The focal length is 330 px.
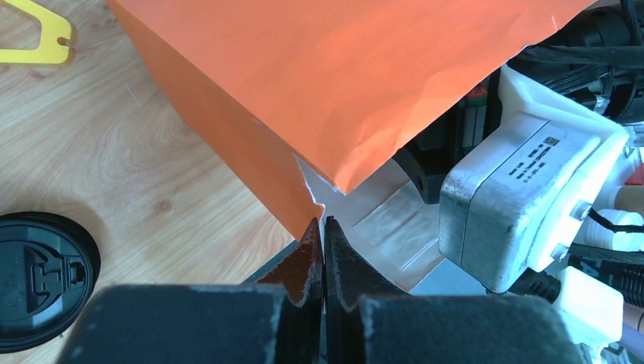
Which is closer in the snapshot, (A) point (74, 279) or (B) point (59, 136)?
(A) point (74, 279)

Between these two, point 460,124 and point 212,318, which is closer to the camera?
point 212,318

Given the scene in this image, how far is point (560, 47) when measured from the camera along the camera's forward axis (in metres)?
0.143

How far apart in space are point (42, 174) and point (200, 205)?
5.00 inches

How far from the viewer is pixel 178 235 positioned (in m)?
0.322

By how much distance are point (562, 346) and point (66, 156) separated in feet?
1.142

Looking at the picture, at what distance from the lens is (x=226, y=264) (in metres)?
0.346

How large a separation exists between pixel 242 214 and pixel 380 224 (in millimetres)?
200

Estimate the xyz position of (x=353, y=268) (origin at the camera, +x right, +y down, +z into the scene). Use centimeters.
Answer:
(0.7, 2.2, 8.8)

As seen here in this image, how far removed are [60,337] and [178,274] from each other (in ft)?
0.350

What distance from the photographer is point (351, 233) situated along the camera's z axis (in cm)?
18.7

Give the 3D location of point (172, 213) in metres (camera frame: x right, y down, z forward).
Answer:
(-0.151, 0.027, 0.317)

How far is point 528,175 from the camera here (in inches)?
3.72

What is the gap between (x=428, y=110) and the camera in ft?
0.328

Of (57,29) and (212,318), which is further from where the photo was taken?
(57,29)

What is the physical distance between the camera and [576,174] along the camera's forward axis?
0.311ft

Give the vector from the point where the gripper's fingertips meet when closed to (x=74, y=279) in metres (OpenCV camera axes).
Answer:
(-0.192, 0.055, 0.098)

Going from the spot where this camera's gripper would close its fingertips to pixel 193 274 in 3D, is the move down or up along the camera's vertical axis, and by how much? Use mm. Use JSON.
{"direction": "down", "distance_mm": 73}

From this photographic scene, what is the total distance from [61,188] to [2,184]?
0.037m

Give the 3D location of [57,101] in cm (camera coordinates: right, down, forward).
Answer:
(-22.4, -7.0, 26.9)

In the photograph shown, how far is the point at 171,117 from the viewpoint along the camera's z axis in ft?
1.007

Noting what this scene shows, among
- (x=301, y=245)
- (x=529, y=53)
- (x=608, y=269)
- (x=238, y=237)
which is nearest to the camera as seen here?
(x=301, y=245)

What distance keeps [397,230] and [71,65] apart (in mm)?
294

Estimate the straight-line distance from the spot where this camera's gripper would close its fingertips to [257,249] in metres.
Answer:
0.229

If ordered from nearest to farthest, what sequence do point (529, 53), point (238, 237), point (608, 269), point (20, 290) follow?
point (529, 53) < point (20, 290) < point (238, 237) < point (608, 269)

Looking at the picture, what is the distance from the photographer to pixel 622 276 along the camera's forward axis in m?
0.554

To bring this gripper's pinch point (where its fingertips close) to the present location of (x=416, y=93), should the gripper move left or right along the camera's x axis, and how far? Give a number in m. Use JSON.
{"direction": "right", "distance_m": 0.029}
